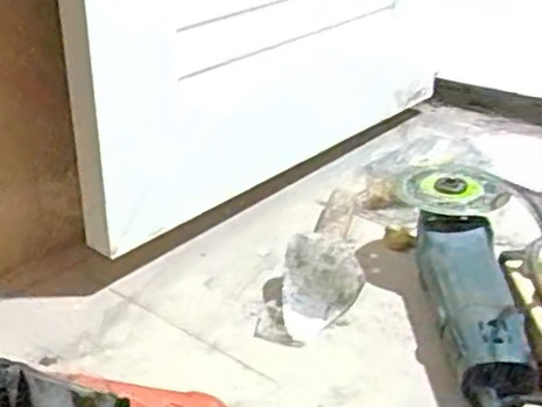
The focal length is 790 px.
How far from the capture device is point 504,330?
610 mm

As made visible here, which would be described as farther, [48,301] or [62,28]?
[48,301]

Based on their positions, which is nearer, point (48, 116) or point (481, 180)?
point (48, 116)

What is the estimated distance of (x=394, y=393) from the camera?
2.050ft

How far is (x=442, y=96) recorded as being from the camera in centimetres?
119.3

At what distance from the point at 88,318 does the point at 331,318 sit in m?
0.22

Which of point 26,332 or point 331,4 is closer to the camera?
point 26,332

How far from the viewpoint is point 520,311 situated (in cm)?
63.6

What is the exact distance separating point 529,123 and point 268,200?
436 mm

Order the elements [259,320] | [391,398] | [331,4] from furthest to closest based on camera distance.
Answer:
[331,4]
[259,320]
[391,398]

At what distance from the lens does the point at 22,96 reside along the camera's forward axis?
2.260ft

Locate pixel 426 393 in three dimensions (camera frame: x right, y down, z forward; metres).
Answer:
(0.119, 0.147, 0.625)

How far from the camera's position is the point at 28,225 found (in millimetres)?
739

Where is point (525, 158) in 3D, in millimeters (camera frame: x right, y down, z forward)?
(345, -62, 1116)

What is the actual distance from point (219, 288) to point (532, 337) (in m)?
0.28

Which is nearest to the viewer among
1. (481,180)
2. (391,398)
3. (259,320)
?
(391,398)

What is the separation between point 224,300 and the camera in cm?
74.0

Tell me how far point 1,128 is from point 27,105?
32 mm

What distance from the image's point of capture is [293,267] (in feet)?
2.40

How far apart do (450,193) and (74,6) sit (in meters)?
0.39

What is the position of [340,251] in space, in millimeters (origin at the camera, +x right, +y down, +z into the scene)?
(67, 46, 767)

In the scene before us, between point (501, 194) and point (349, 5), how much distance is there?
0.35 m

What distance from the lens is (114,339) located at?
2.263 ft
